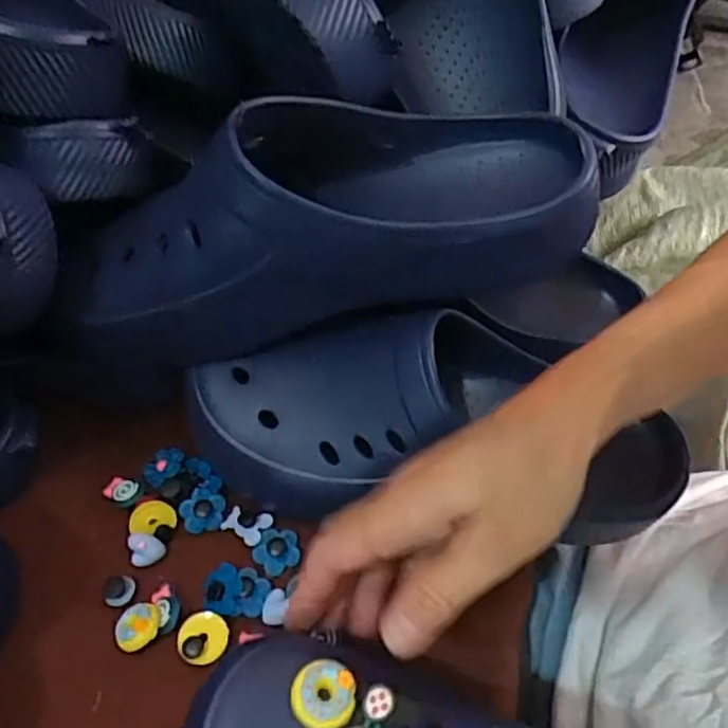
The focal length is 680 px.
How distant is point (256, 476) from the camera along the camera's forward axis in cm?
36.2

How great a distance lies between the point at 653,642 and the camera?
0.388 meters

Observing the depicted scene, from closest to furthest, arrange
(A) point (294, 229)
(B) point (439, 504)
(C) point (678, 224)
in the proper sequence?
1. (B) point (439, 504)
2. (A) point (294, 229)
3. (C) point (678, 224)

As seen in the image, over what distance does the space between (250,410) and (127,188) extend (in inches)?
5.37

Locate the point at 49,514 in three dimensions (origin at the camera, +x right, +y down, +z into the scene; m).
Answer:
(-0.177, 0.085, 0.381)

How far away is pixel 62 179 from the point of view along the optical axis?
1.145 ft

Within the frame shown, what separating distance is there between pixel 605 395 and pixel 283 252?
0.152 m

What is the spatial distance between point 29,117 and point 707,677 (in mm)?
444

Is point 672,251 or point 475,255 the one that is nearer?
point 475,255

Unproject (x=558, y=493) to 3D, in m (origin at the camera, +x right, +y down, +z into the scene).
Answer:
(0.072, 0.048, 0.251)

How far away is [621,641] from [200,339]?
296mm

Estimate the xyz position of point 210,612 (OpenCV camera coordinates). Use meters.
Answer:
(-0.078, 0.125, 0.342)

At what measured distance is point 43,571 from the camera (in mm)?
362

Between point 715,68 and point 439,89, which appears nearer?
point 439,89

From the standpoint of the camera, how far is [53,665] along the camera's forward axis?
13.26 inches

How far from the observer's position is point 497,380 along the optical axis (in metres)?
0.391

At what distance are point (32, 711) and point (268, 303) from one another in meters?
0.228

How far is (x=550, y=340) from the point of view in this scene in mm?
393

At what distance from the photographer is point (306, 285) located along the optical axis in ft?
1.061

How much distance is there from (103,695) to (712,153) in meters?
0.977

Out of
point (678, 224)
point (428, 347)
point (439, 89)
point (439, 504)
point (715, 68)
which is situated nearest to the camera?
point (439, 504)

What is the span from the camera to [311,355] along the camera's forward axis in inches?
14.09

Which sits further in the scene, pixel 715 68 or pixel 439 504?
pixel 715 68
